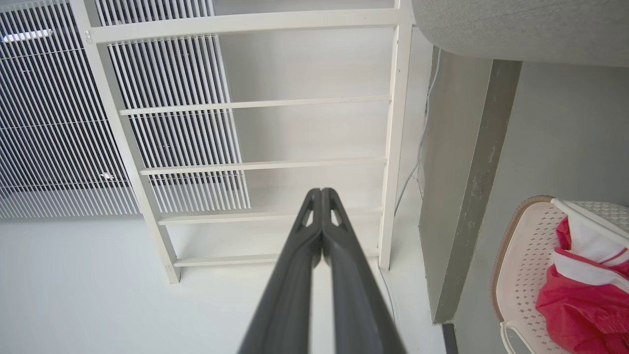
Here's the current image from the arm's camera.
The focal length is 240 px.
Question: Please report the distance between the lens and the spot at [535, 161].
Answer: 51.0 cm

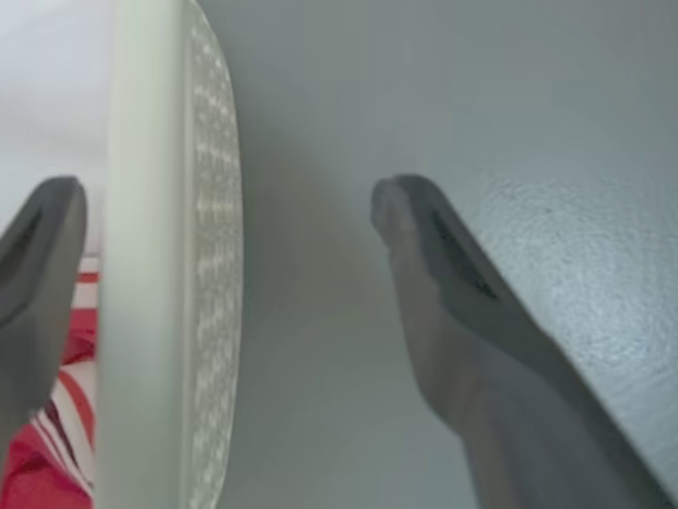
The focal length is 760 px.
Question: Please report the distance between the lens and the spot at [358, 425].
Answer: 23.7 cm

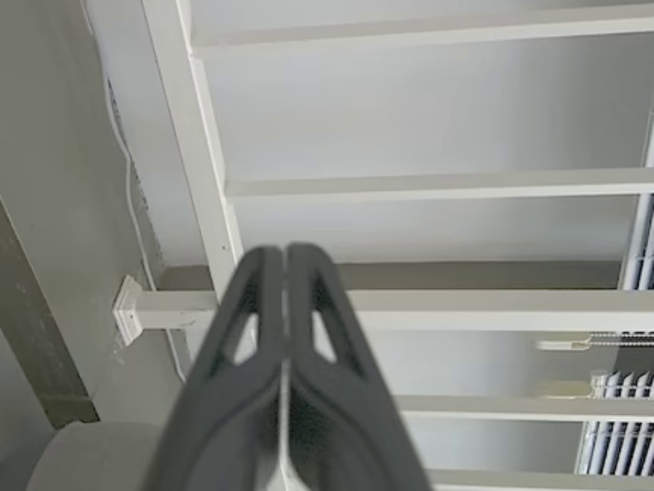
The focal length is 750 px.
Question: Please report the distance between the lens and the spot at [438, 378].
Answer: 121.9 cm

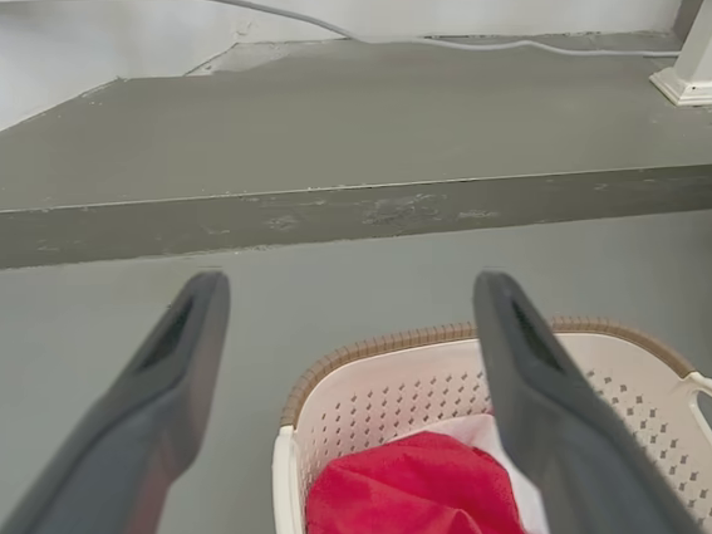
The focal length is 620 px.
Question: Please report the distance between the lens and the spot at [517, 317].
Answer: 9.2 cm

